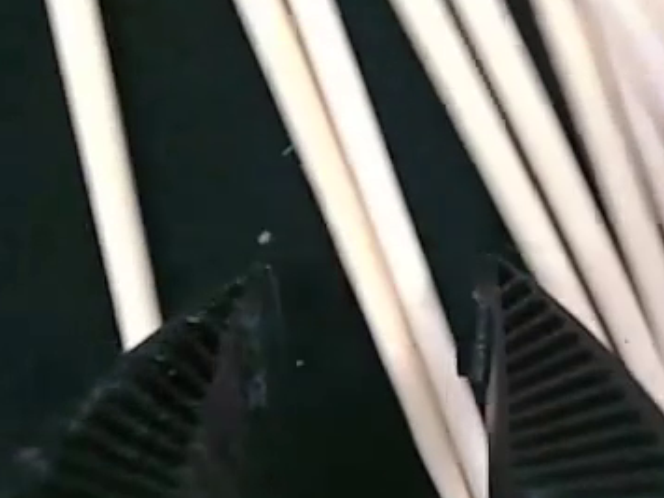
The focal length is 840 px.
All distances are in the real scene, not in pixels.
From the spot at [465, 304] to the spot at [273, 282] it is 0.031 meters.
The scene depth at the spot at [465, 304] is 0.136 meters.
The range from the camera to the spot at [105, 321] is 0.131 meters.
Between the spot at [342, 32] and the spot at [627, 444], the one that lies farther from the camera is the spot at [342, 32].
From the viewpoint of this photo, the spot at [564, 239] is 0.135 meters away.
